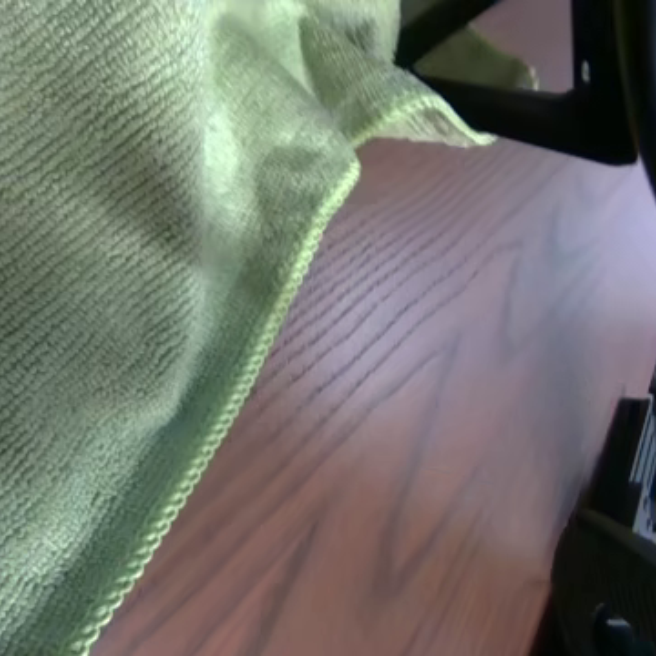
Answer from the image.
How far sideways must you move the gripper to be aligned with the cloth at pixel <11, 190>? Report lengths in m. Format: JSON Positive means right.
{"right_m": -0.042}
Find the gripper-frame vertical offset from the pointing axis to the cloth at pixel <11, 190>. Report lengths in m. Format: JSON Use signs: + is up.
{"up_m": 0.049}
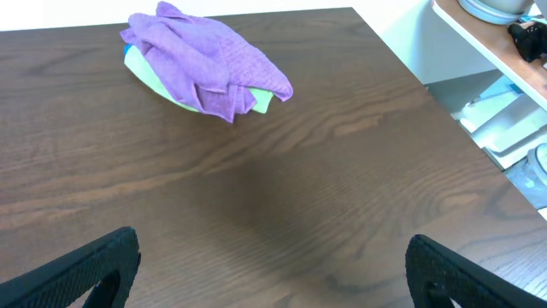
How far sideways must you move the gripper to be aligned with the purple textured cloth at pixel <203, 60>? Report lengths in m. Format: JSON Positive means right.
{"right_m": -0.092}
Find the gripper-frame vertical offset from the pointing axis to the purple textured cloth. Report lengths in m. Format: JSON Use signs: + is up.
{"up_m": 0.030}
